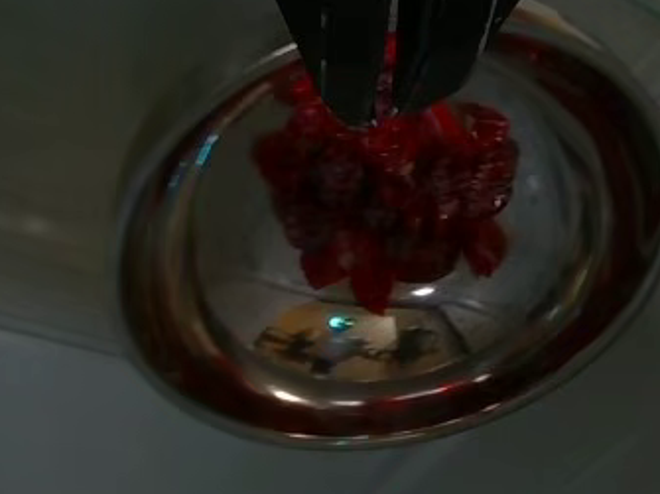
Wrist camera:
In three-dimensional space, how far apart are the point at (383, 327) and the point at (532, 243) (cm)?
About 6.0 cm.
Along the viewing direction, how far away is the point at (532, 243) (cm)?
About 27.3 cm.
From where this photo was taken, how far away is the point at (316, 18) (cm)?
About 7.9 cm.
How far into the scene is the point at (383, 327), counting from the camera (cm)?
About 27.7 cm.
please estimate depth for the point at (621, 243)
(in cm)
About 25.4 cm.
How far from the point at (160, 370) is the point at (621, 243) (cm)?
About 15.3 cm.
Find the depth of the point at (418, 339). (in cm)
About 27.8 cm.
